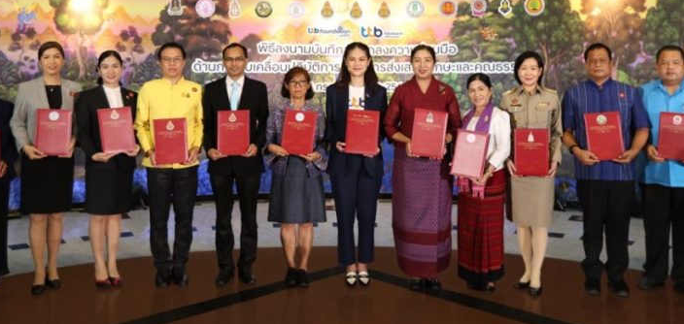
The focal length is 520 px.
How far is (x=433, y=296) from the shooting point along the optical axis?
341 centimetres

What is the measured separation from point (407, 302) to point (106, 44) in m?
5.31

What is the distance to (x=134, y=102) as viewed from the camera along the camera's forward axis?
348 centimetres

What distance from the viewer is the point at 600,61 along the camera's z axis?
10.9 feet

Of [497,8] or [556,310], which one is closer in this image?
[556,310]

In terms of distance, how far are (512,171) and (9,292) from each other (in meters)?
3.44

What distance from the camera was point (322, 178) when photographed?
361 centimetres

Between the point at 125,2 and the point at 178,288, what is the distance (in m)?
4.55

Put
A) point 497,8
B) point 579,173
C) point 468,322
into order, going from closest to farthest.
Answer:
1. point 468,322
2. point 579,173
3. point 497,8

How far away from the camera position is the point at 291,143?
338cm

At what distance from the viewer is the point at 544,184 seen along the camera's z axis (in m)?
3.36

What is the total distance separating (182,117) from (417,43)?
15.2ft

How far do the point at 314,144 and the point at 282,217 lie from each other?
0.54m

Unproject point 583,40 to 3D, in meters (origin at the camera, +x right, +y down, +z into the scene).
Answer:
(3.12, -1.58, 6.68)

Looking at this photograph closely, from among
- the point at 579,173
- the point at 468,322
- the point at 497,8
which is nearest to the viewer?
the point at 468,322

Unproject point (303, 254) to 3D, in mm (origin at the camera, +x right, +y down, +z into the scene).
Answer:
(-271, 652, 3673)

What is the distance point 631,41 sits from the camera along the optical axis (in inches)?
252

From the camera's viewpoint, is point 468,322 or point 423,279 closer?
point 468,322

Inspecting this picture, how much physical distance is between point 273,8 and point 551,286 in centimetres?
517

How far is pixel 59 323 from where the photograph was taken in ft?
9.71

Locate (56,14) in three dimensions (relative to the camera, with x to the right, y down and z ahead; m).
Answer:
(-3.52, -1.83, 6.30)

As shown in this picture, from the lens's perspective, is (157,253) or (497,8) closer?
(157,253)

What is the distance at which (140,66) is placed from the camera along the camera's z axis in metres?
6.75
